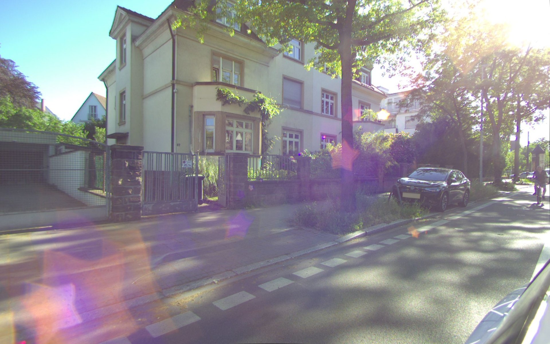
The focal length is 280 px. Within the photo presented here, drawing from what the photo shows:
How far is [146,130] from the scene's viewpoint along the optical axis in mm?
15827

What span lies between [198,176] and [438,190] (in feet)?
28.9

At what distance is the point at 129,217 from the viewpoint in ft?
23.0

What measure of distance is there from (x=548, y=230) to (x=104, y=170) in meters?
12.1

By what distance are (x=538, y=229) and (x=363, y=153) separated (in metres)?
10.1

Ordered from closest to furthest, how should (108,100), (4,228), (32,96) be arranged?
(4,228) → (108,100) → (32,96)

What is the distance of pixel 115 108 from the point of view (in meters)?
17.9

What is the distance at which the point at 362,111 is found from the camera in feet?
77.4

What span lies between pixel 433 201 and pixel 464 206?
266 centimetres

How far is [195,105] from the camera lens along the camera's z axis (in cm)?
1347

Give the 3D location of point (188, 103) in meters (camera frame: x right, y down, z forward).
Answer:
(-3.95, -2.95, 13.47)

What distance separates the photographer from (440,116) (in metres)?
33.1

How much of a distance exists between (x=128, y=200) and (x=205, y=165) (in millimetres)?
5493

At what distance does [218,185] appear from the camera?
10.3 m

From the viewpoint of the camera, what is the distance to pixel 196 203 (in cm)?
852

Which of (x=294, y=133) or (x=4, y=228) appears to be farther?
(x=294, y=133)

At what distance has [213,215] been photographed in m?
7.86

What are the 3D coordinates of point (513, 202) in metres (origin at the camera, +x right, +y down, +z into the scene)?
(11.49, 1.53, 13.50)

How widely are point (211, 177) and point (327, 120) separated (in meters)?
11.8

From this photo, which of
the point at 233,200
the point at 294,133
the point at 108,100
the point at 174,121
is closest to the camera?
the point at 233,200

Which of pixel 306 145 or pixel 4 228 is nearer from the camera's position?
pixel 4 228

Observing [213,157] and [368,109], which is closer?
[213,157]

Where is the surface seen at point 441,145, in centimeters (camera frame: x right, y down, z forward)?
(1559, -203, 2603)
